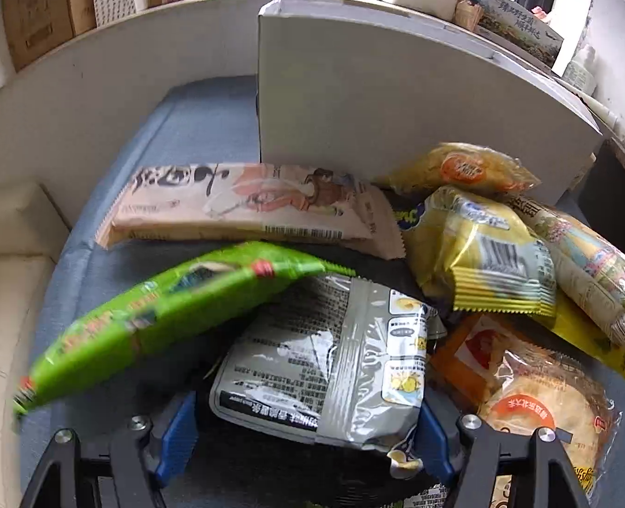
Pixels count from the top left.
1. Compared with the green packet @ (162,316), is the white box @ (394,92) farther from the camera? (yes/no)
yes
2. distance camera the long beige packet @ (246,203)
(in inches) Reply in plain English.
The long beige packet @ (246,203) is at a depth of 6.2 in.
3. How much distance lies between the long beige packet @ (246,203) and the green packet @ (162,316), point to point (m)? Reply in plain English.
Measured in 3D, the distance from the long beige packet @ (246,203) to the green packet @ (162,316) is 0.085 m.
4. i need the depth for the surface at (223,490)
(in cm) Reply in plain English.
Seen from the camera, the surface at (223,490) lies at a depth of 8.9 cm.
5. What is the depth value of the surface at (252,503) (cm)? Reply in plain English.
Seen from the camera, the surface at (252,503) lies at a depth of 8.8 cm.
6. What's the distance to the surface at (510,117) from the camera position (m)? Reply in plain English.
The surface at (510,117) has a depth from the camera of 0.150 m.
